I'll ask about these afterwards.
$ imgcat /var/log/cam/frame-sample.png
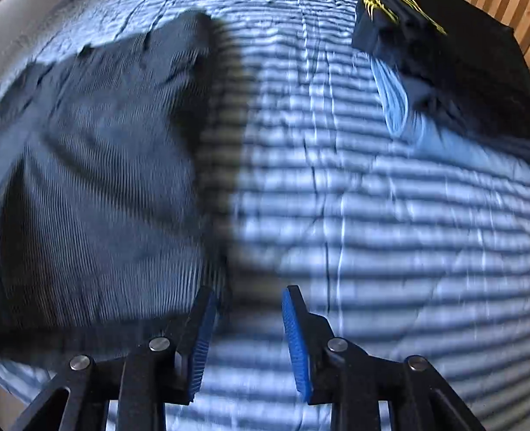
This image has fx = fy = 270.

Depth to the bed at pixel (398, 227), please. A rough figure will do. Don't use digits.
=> eighteen centimetres
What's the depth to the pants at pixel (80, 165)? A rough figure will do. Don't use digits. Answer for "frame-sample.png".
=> eighteen centimetres
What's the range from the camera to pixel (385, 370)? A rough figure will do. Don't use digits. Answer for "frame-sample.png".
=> seven centimetres
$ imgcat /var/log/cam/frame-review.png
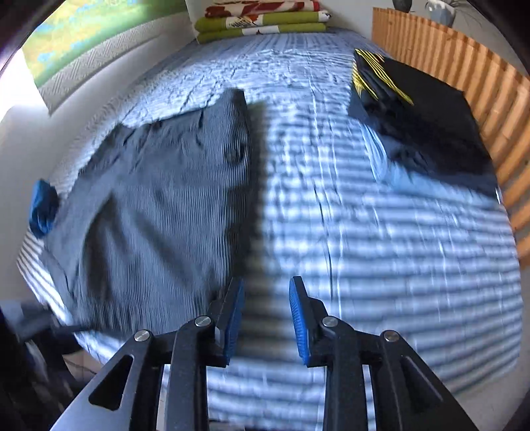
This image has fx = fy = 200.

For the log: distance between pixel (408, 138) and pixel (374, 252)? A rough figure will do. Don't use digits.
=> fourteen centimetres
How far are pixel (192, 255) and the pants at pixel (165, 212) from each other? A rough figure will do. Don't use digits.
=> seven centimetres
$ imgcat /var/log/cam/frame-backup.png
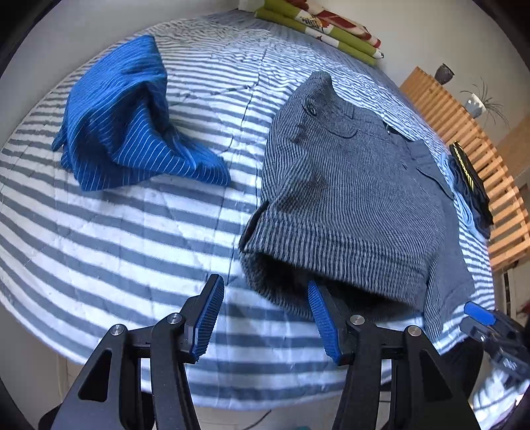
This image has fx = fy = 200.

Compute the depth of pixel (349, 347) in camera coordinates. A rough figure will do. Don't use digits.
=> six centimetres
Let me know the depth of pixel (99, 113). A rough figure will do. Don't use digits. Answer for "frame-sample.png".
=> twenty-two centimetres
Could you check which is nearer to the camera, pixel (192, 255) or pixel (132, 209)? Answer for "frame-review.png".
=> pixel (192, 255)
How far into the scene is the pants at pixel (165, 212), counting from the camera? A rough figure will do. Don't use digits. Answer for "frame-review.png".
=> twenty-three centimetres
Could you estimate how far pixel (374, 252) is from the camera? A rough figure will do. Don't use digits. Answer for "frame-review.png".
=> nineteen centimetres
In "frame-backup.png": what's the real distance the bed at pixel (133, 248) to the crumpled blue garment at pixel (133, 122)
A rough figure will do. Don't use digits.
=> nine centimetres
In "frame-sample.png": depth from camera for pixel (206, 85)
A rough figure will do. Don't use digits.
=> twenty-two centimetres
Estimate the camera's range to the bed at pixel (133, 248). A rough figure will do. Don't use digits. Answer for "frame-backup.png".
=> eleven centimetres
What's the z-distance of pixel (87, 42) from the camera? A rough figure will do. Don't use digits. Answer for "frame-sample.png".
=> thirty-one centimetres
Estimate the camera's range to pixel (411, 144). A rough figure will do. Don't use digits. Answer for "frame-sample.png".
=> twenty-one centimetres
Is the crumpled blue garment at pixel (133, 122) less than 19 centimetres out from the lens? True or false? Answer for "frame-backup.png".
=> true
